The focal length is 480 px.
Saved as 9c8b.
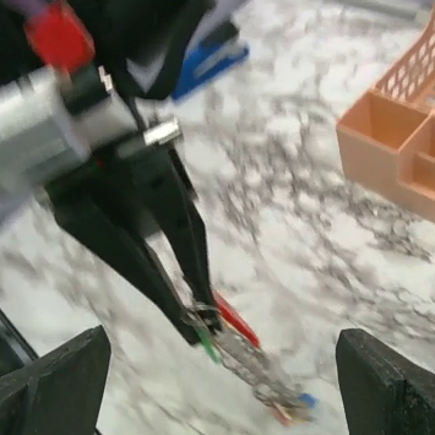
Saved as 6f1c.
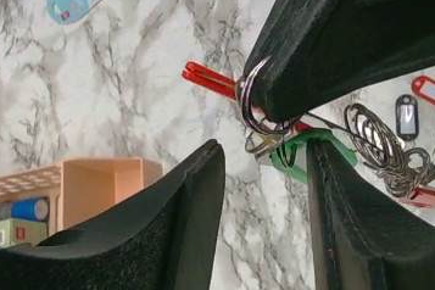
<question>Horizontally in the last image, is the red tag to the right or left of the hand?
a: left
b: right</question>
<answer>b: right</answer>
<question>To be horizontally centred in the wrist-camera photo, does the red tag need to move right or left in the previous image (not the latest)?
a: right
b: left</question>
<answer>a: right</answer>
